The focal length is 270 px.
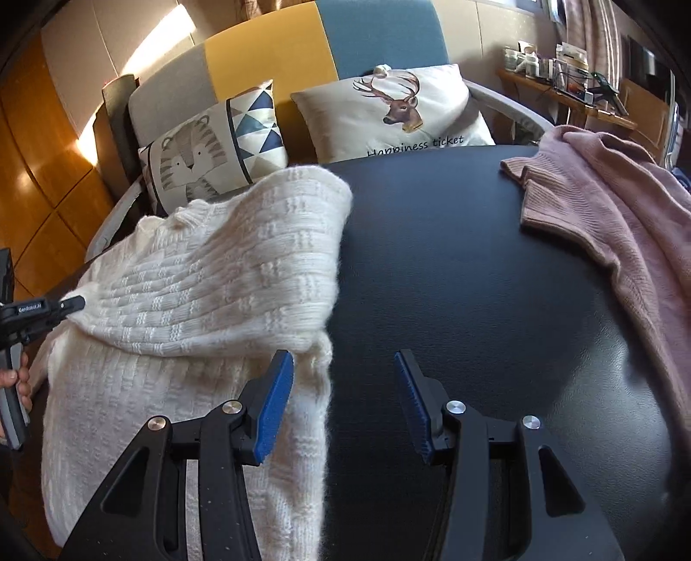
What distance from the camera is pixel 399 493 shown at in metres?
0.103

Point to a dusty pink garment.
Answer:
(605,206)

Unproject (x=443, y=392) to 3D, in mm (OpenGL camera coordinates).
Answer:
(37, -38, -85)

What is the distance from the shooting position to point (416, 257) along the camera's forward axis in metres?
0.199

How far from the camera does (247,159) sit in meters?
0.635

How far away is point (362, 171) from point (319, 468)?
0.995 ft

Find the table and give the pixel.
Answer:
[453, 259]

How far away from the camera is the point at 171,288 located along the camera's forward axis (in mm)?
215

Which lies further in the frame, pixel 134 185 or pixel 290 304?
pixel 134 185

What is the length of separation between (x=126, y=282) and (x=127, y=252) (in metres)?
0.094

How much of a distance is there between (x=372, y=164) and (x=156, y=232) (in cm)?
29.9

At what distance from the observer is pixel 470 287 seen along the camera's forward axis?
17.2cm

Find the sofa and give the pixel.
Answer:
(302,47)

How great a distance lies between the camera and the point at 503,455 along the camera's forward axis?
61 millimetres

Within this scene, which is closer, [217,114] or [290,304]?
[290,304]

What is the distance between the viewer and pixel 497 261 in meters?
0.181

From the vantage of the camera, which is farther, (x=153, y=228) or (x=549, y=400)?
(x=153, y=228)

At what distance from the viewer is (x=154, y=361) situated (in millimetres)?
174

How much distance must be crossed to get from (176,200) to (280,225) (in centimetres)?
73.5

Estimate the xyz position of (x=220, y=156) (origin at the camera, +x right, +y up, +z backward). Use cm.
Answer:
(-34.0, 37.0, -62.5)
